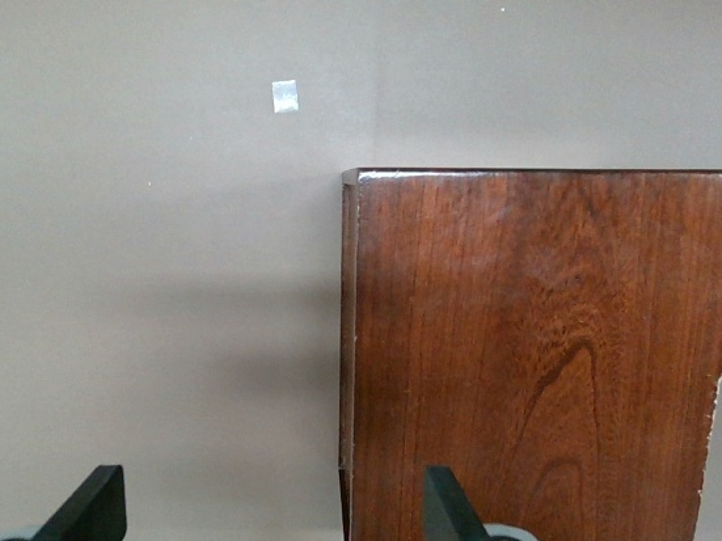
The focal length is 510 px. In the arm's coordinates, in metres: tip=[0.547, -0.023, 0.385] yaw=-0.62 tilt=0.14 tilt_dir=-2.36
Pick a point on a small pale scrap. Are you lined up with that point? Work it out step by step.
Small pale scrap: pixel (286, 101)
Going straight down, the gripper lands at: (305, 261)
Offset right in the picture ≈ -0.016 m
Offset up in the picture ≈ 0.165 m
Picture right, in the arm's axes = (cos(yaw), sin(yaw)) = (cos(-0.62), sin(-0.62)) = (0.814, -0.581)
Picture up, in the arm's axes = (-sin(yaw), cos(yaw)) = (0.581, 0.814)
Move = offset right × picture right + offset up × picture up = -0.016 × (0.814, -0.581) + 0.165 × (0.581, 0.814) = (0.083, 0.144) m
Target = tip + move = (0.547, -0.023) + (0.083, 0.144) = (0.630, 0.121) m
Length of the move = √(0.083² + 0.144²) = 0.166 m
Lined up (within 0.02 m)? 0.166 ≥ 0.02, so no
